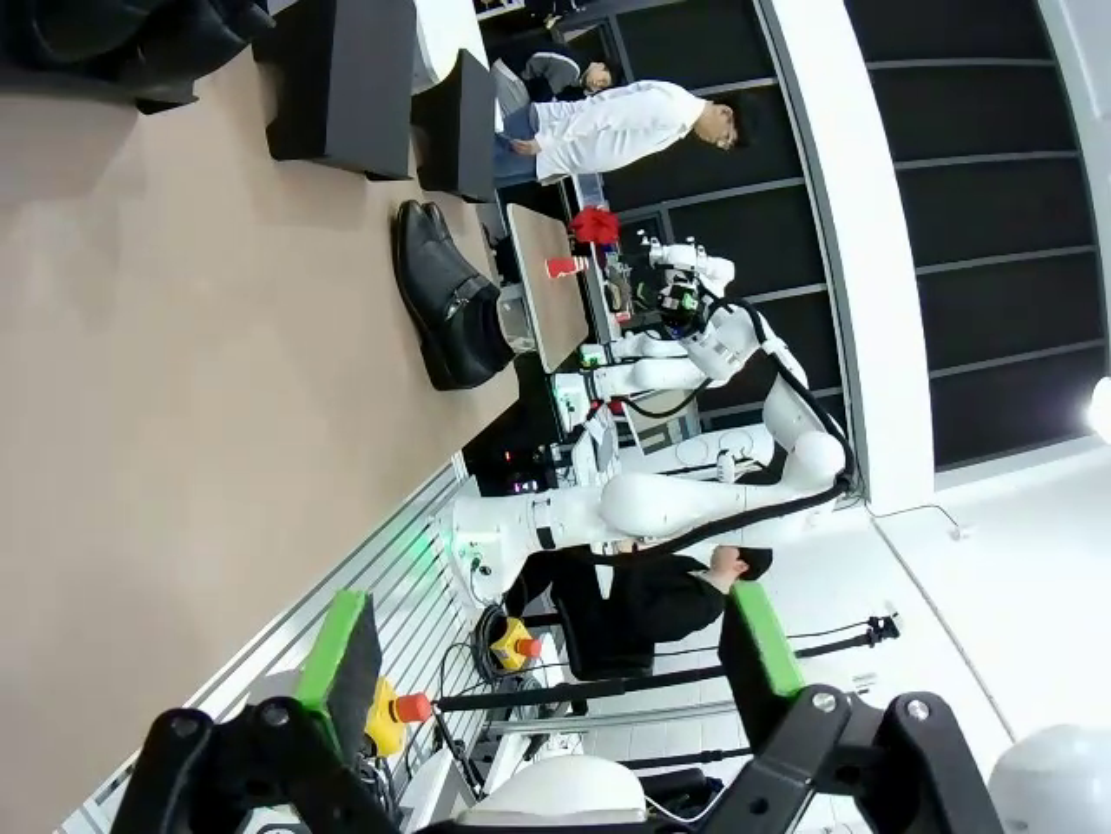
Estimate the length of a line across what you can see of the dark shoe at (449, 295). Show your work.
Physical size ≈ 26.3 cm
Edge pixels: (418, 203), (480, 382)
Size in pixels = √((480 - 418)² + (382 - 203)²) = 189 px
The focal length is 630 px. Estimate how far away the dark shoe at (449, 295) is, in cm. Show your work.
Depth = focal length × physical size / size in pixels = 630 × 26.3 / 189 = 87.7 cm
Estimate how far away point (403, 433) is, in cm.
74.1
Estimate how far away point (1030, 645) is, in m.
2.397
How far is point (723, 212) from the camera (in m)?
4.156
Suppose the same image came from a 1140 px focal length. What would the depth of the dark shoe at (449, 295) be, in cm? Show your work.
Depth = focal length × physical size / size in pixels = 1140 × 26.3 / 189 = 158.6 cm
